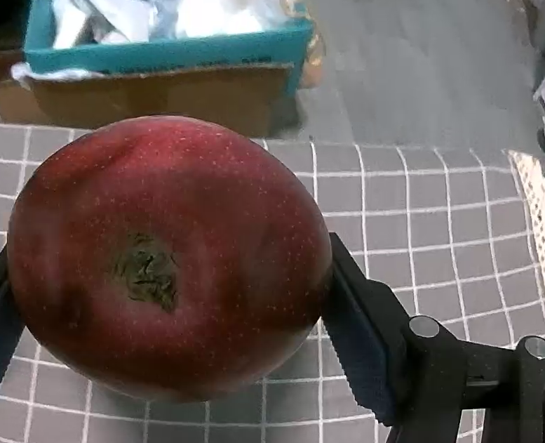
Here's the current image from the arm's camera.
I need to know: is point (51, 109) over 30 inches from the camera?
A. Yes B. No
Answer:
B.
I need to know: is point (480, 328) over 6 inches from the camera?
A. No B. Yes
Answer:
B.
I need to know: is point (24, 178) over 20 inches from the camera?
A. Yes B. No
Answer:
B.
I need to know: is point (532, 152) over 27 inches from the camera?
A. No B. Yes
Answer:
B.
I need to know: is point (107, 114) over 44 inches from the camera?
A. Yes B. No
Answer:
B.
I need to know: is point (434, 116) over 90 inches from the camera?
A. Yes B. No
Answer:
B.
